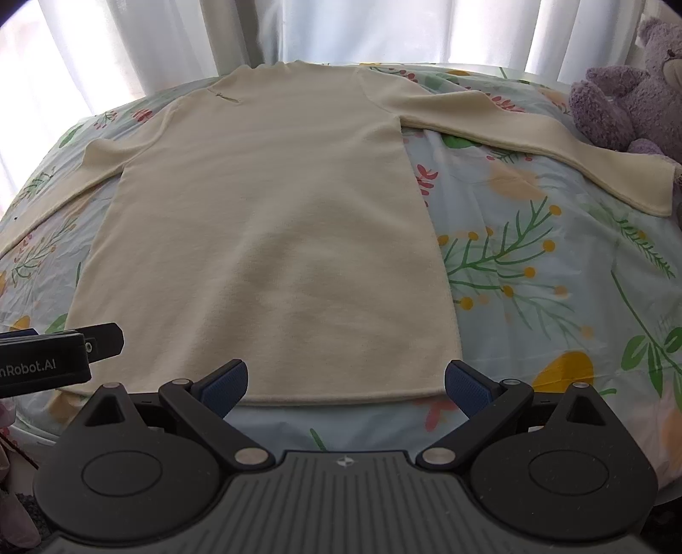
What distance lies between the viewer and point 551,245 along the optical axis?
25.4 centimetres

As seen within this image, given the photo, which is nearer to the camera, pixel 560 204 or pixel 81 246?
pixel 560 204

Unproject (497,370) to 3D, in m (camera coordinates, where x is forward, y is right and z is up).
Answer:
(0.212, 0.113, -0.061)

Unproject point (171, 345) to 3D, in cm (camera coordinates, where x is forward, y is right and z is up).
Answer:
(22.9, -14.2, -4.7)

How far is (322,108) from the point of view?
384mm

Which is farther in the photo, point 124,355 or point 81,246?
point 81,246

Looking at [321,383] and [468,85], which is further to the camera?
[468,85]

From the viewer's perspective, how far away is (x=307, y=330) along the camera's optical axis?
234mm

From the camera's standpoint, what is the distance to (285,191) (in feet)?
1.00

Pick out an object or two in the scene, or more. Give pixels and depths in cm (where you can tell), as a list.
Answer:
- purple teddy bear [630, 89]
- floral sheet [532, 264]: 25.0 cm

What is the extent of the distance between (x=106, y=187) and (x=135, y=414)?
1.509 ft

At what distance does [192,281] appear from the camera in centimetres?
25.9

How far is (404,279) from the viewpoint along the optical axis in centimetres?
25.0

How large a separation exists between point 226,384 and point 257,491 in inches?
2.74

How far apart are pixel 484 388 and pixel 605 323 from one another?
0.22 m

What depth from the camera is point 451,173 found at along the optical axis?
1.022ft

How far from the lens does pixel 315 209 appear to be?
0.943ft

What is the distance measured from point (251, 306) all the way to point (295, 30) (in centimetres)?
56.3
